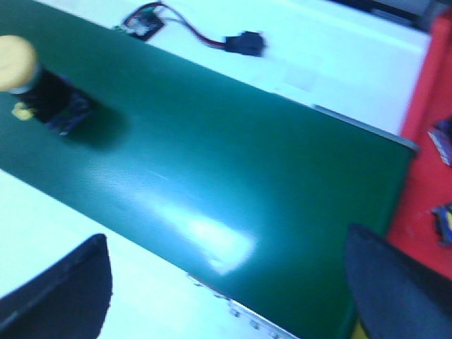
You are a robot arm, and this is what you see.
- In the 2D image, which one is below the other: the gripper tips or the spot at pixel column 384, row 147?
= the gripper tips
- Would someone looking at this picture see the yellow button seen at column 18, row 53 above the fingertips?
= yes
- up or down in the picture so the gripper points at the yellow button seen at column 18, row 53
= up
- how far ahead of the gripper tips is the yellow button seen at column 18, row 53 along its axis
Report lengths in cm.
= 12.3
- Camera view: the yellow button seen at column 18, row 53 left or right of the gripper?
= left
